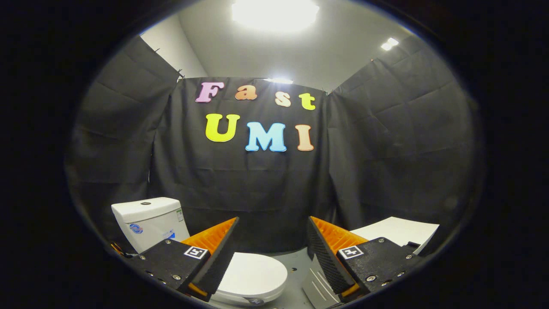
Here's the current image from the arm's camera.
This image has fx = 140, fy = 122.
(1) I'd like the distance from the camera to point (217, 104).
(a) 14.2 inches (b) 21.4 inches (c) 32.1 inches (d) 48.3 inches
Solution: d
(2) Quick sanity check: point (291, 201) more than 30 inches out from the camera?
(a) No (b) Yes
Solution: b
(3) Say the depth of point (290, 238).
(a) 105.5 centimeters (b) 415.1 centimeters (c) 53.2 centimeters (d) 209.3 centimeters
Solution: a
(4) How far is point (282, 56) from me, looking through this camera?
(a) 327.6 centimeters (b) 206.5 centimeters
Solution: b
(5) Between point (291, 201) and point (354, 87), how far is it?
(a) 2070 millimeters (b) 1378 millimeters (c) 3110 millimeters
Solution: b
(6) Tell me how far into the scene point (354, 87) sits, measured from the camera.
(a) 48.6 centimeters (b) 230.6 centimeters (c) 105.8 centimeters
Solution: c
